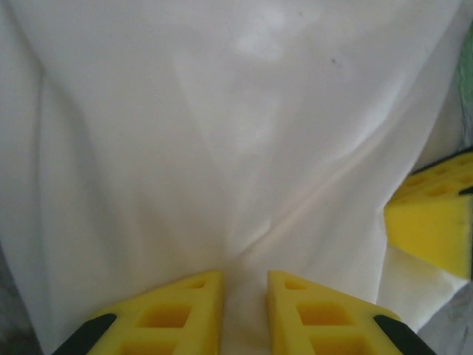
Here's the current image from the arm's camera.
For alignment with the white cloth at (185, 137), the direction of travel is left.
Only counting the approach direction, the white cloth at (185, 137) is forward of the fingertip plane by 0.016m.
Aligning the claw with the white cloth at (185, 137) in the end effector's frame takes 0.018m to the left and 0.045m up.
